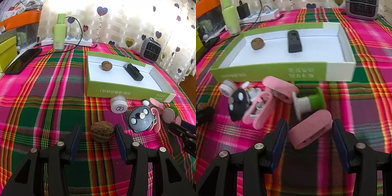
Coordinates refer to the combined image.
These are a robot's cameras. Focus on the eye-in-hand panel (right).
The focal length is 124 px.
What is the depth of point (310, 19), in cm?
35.9
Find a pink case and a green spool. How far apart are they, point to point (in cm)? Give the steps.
Pink case: at (310, 128), depth ≈ 11.3 cm
Green spool: at (309, 102), depth ≈ 12.9 cm
Offset in the image plane ≈ 2.4 cm
Depth offset = 12.9 − 11.3 = 1.6 cm
Total distance = √(offset in the image plane² + depth offset²) = √(2.4² + 1.6²) = 2.9 cm
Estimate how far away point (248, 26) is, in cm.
38.9
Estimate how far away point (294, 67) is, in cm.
15.9
